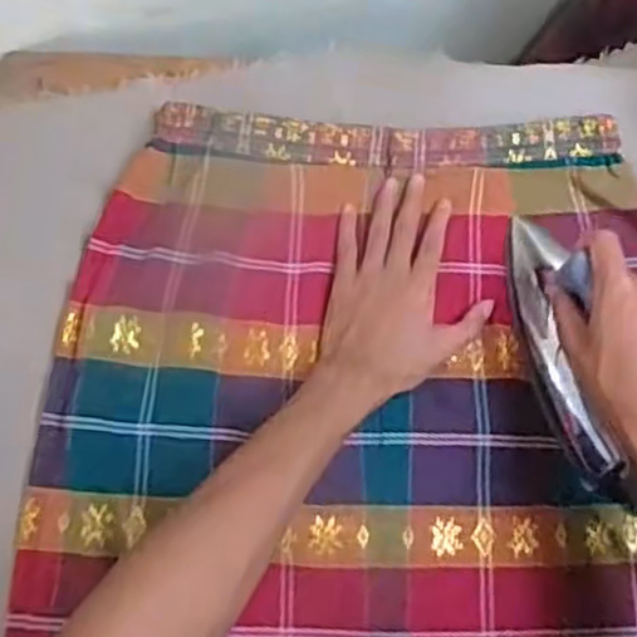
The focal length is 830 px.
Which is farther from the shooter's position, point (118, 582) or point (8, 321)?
point (8, 321)

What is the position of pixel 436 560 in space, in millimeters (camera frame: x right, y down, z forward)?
(83, 165, 593)

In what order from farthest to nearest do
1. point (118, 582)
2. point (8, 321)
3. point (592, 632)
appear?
1. point (8, 321)
2. point (592, 632)
3. point (118, 582)

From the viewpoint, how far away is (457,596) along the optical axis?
1.936 feet

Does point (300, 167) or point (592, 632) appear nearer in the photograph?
point (592, 632)

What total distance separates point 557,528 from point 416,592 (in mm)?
108

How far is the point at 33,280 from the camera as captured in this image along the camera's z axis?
66.4 cm

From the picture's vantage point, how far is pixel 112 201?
25.78 inches

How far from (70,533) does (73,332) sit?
0.141m

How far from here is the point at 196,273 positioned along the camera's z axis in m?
0.645

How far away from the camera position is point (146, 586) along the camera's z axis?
0.435 metres

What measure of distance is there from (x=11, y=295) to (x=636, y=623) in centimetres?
51.4

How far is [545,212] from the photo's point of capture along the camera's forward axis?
650 mm

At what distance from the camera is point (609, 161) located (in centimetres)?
64.0

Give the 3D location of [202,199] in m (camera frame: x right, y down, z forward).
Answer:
(-0.092, -0.097, 0.660)

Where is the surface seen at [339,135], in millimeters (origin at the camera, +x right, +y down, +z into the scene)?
(18, -150, 659)

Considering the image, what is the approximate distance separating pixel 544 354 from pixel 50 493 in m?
0.369

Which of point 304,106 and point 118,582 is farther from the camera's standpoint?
point 304,106

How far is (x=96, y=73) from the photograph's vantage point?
68.3cm

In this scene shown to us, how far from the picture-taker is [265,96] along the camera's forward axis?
2.256 feet

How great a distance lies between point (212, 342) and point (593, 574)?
316 millimetres

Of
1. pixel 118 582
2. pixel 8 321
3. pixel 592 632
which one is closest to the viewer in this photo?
pixel 118 582

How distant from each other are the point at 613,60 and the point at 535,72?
11.0 cm
